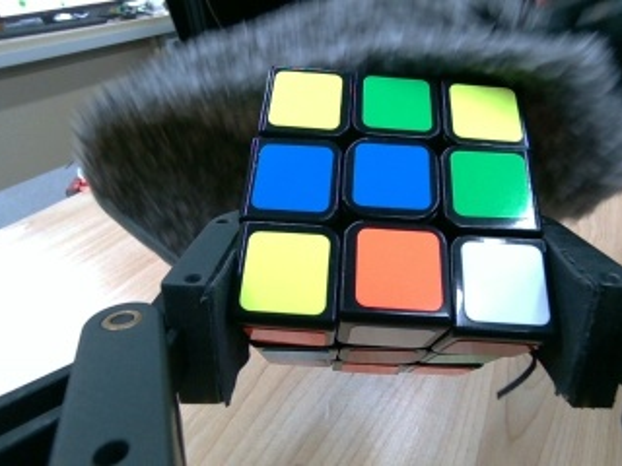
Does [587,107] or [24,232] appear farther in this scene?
[24,232]

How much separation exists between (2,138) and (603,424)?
164.0 centimetres

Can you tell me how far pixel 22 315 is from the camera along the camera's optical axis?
302mm

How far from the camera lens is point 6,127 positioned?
1348 mm

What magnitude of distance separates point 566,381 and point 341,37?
91mm

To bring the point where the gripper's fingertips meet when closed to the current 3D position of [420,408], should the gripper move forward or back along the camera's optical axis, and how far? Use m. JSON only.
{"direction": "forward", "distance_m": 0.088}

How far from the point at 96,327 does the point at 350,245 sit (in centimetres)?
4.8

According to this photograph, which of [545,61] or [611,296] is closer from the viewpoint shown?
[611,296]

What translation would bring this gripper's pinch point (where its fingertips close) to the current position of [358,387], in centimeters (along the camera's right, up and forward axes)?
(0.8, -7.3, 10.4)

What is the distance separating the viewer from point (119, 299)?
11.88 inches

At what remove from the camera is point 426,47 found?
11.1 cm

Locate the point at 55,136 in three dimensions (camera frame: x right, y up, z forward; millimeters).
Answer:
(-865, 327, 1467)

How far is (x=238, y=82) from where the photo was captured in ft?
0.400

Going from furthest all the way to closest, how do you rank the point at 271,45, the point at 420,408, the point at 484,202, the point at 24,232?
the point at 24,232 > the point at 420,408 > the point at 271,45 > the point at 484,202

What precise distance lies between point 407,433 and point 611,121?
154 millimetres

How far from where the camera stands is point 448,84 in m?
0.099

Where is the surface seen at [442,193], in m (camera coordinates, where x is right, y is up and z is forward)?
(0.028, 0.009, 0.089)

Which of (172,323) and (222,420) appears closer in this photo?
(172,323)

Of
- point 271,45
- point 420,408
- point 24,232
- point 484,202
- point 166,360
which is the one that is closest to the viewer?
point 166,360

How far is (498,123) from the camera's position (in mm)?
94

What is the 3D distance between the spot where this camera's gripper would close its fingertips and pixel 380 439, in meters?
0.119

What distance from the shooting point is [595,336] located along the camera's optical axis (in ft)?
0.228

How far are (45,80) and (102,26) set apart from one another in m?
0.320

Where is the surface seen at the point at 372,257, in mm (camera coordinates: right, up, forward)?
(12, -5, 84)

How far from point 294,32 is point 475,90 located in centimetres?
5.2

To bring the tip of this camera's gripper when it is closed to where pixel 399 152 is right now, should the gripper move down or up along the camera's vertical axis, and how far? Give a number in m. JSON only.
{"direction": "up", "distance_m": 0.024}

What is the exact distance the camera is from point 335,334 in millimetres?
84
